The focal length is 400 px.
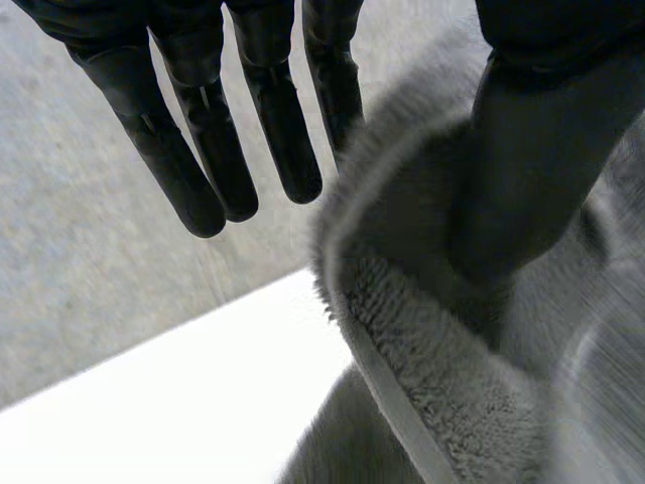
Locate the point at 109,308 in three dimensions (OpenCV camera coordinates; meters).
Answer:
(-0.327, 0.096, 0.601)

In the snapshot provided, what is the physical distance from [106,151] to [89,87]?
0.093 metres

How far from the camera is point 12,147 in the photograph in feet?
1.737

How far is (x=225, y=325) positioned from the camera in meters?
0.593

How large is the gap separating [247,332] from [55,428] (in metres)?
0.237

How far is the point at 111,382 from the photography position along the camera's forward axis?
516 mm

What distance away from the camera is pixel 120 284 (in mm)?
607

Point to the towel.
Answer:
(423, 404)

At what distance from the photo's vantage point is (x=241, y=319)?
59.6cm

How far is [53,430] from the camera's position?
43.4 cm

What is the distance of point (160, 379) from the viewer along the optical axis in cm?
47.9

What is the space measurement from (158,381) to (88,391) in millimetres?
113

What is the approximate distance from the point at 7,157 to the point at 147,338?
320 mm

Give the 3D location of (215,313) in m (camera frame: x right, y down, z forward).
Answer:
(-0.181, 0.113, 0.661)

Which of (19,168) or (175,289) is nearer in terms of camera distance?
(19,168)

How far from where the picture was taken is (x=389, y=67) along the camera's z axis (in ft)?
2.752

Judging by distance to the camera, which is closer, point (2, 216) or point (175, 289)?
point (2, 216)

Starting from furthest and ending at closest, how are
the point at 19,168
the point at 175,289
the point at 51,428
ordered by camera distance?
the point at 175,289
the point at 19,168
the point at 51,428
